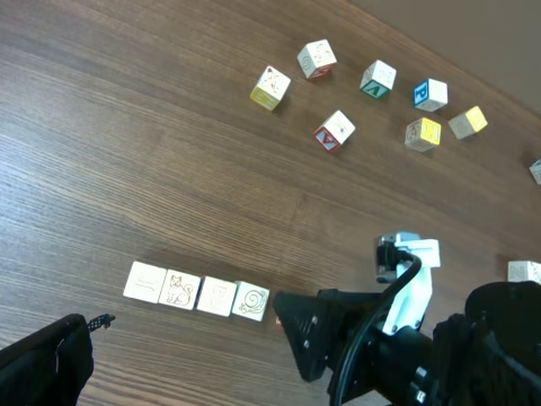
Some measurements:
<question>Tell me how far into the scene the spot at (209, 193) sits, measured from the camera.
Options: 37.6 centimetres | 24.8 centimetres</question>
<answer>37.6 centimetres</answer>
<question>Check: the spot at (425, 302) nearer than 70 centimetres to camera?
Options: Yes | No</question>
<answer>Yes</answer>
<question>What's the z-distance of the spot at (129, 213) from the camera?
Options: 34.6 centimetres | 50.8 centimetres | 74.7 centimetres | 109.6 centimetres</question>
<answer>34.6 centimetres</answer>
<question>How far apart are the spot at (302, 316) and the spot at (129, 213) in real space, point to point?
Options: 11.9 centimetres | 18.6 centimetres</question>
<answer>18.6 centimetres</answer>
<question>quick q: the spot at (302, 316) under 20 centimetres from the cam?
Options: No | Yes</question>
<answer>No</answer>
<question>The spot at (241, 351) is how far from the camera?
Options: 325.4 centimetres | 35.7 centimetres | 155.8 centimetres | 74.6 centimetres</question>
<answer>35.7 centimetres</answer>
